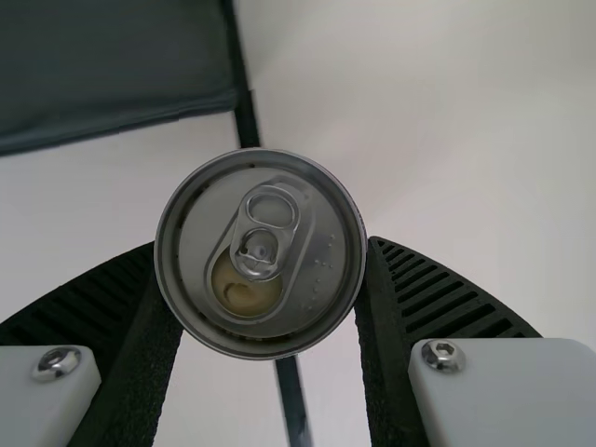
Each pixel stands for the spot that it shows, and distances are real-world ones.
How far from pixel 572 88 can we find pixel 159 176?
1.058 ft

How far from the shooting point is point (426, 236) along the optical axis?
273 millimetres

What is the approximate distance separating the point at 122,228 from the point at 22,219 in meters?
0.09

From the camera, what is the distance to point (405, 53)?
0.28 m

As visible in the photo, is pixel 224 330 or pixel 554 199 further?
pixel 554 199

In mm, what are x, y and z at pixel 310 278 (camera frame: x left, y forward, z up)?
(-3, 99, -15)

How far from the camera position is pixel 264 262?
3.66 inches

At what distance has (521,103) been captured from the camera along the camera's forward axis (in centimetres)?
27.4

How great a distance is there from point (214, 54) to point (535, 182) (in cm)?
24.6

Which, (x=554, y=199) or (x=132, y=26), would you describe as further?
(x=554, y=199)

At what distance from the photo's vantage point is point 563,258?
266mm

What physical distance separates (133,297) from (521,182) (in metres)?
0.28

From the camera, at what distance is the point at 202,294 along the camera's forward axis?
0.315 ft

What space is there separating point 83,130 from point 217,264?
9.97 inches

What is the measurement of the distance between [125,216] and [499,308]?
278 millimetres

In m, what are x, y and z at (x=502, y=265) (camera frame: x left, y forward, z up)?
(-0.151, 0.269, -0.032)

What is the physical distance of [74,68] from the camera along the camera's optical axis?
0.699 feet

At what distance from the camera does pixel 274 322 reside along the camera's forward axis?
9.7 centimetres

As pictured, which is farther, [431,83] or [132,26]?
[431,83]

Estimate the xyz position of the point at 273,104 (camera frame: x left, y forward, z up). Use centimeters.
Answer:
(2.0, 28.6, 9.3)

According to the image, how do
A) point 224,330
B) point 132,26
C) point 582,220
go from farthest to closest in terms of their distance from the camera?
point 582,220
point 132,26
point 224,330

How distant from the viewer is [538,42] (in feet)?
0.90

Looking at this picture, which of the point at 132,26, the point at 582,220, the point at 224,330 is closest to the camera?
the point at 224,330
